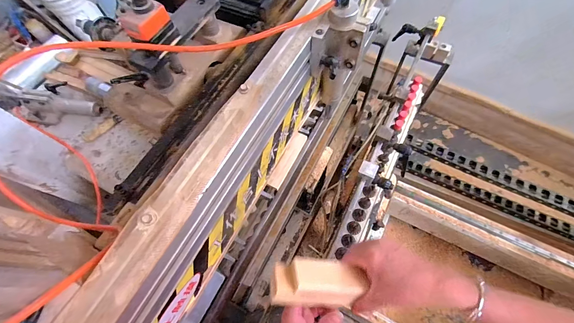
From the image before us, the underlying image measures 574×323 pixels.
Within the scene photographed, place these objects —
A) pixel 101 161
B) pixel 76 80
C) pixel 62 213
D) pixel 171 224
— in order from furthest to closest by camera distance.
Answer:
pixel 62 213 → pixel 76 80 → pixel 101 161 → pixel 171 224

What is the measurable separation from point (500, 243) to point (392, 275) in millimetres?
1041

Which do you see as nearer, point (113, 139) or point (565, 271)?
point (113, 139)

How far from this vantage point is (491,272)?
1271mm

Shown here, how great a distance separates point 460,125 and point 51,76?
187.9cm

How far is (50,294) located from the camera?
0.696ft

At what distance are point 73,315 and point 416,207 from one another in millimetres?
1182

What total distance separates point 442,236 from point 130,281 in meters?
1.333

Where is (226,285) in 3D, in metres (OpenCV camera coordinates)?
(-0.102, 0.208, 0.439)

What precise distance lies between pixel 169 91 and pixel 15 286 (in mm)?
411

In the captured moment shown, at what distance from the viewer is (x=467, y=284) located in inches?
11.41

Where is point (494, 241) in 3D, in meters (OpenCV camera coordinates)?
(0.832, 0.320, 1.048)

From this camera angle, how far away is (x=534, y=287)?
1170 mm

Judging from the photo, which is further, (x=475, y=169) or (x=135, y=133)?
(x=475, y=169)

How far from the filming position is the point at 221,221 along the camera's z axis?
0.332 metres

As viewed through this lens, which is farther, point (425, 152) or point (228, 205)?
point (425, 152)

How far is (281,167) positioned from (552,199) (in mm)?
1159

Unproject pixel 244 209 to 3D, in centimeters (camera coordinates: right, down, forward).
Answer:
(-6.3, 7.2, 39.1)

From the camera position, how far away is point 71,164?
713 millimetres

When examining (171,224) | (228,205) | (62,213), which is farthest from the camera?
(62,213)

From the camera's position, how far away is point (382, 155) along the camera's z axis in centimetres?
64.3

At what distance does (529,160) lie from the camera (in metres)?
1.416

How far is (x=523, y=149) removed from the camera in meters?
1.410
